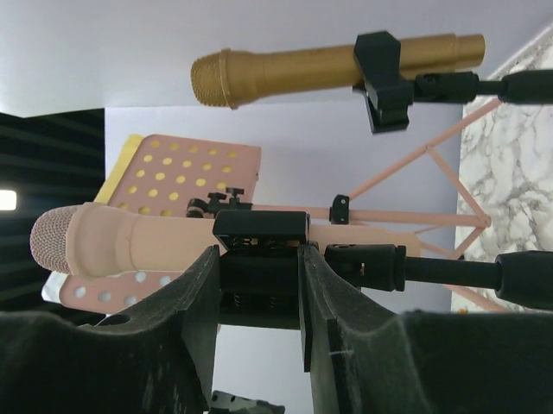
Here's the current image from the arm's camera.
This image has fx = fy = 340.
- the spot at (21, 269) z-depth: 2026 millimetres
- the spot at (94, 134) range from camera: 2470 millimetres
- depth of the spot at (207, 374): 101 millimetres
